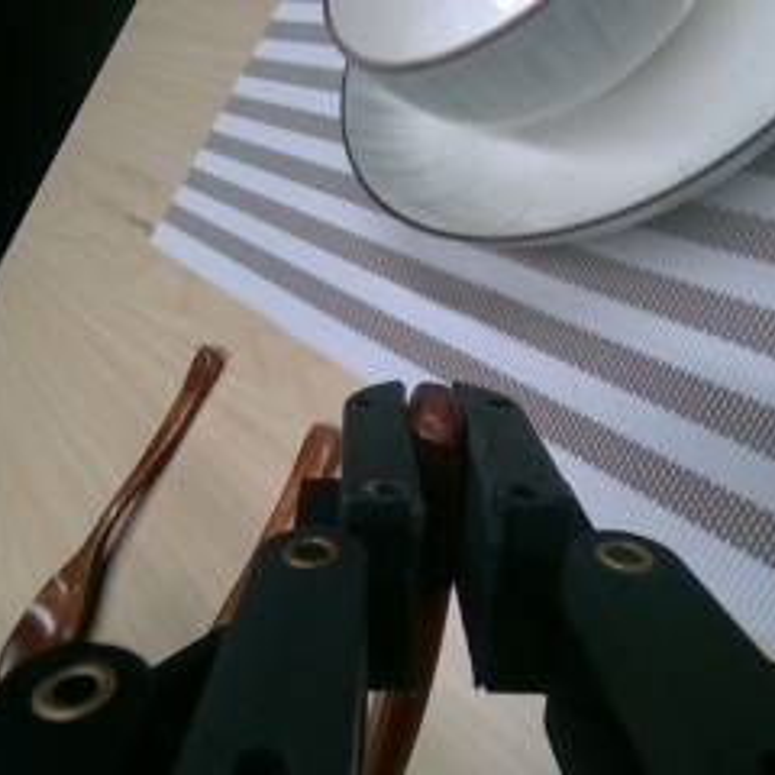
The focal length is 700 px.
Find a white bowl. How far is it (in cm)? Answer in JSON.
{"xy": [489, 59], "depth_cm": 16.9}
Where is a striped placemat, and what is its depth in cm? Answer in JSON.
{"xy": [760, 356], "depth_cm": 17.5}
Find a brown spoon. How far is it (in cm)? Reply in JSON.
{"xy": [56, 618], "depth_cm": 32.1}
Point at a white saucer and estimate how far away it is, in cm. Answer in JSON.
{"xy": [557, 179], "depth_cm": 21.9}
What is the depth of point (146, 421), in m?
0.342
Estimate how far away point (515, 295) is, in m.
0.227
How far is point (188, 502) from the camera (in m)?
0.303
